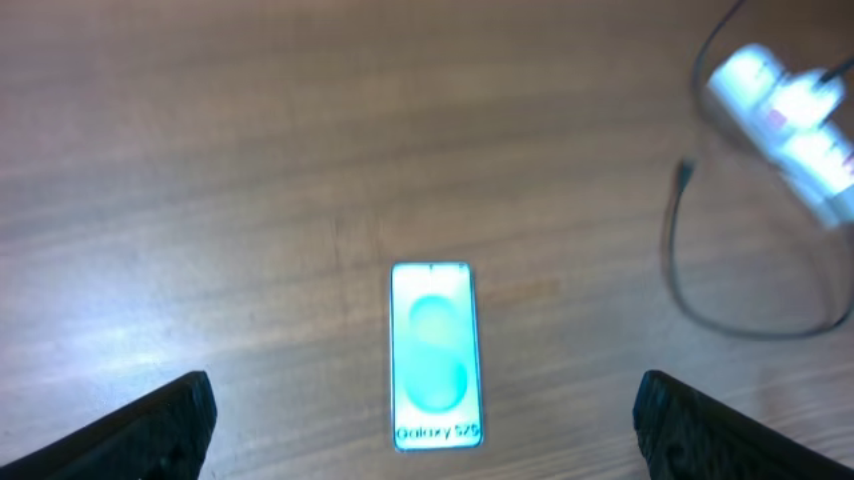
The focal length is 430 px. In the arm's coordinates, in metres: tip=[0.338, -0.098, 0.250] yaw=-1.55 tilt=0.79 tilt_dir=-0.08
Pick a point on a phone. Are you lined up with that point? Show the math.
Phone: pixel (437, 412)
Where the gripper would land if lowered straight down: (393, 390)
Offset right in the image ≈ 0.036 m
Offset up in the image ≈ -0.016 m
Image right, in the arm's axes = (cos(yaw), sin(yaw)) = (cos(-1.55), sin(-1.55)) = (0.021, -1.000)
Image up, in the arm's axes = (-sin(yaw), cos(yaw)) = (1.000, 0.021)
Move = offset right · image right + offset up · image up = 0.036 · (0.021, -1.000) + (-0.016) · (1.000, 0.021) = (-0.015, -0.036) m
Goal = tip + move = (0.338, -0.098) + (-0.015, -0.036) = (0.323, -0.134) m
Distance to move = √((-0.015)² + (-0.036)²) = 0.039 m
Lined up (within 0.02 m)? 0.039 ≥ 0.02, so no
